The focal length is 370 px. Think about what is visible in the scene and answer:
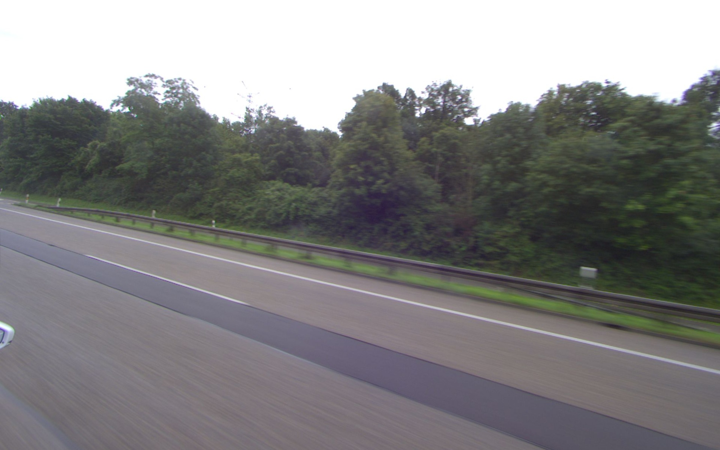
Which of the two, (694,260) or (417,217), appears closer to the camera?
(694,260)

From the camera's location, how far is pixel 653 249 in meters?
24.3

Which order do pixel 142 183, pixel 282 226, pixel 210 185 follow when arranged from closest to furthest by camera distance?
pixel 282 226
pixel 210 185
pixel 142 183

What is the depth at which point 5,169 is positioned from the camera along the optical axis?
24.5m

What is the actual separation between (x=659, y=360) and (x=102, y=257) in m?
12.7

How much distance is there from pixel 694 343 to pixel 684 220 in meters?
17.1

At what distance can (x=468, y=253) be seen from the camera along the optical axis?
95.2ft

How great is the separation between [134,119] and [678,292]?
175 ft

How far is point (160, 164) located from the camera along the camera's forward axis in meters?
44.1

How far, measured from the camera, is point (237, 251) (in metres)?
16.6

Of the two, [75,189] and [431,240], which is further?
[75,189]

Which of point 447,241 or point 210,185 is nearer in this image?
point 447,241

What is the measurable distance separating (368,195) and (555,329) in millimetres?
26321

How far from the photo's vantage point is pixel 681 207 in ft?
72.9

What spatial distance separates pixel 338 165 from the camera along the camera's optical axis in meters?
31.4

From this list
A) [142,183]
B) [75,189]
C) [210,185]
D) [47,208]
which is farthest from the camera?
[75,189]

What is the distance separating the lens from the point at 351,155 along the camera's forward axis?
31486 millimetres

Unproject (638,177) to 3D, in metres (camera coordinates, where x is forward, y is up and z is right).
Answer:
(25.07, 3.75, 18.72)

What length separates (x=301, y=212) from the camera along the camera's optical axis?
35.3 meters

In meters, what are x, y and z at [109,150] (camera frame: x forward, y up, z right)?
(46.37, 10.24, -31.57)

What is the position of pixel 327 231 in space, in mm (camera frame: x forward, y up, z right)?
(34330, 268, -3186)

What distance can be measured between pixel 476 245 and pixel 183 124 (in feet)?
111

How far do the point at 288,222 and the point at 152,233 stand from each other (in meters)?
16.8
